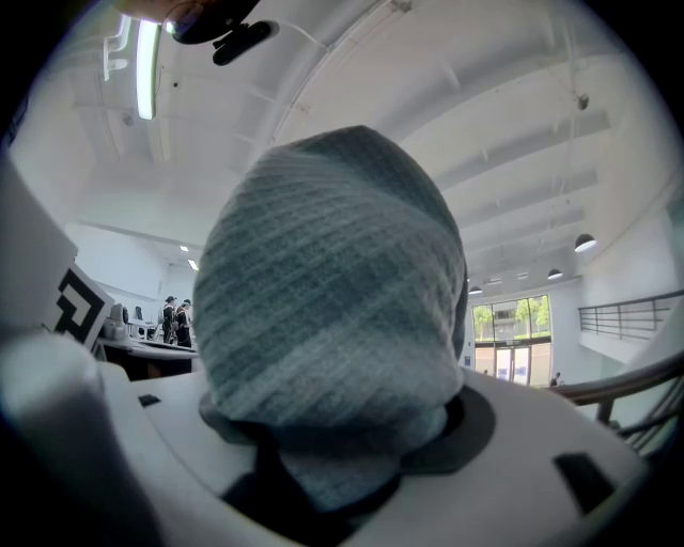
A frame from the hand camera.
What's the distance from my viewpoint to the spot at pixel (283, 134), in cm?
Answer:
146.1 cm
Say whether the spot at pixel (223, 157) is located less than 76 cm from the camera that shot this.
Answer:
No
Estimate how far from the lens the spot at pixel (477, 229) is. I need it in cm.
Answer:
342.5 cm
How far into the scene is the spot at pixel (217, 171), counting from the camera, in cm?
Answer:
182.8 cm
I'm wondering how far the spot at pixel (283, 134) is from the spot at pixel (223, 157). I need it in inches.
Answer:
42.3 in
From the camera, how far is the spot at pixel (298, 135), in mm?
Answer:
1542 mm
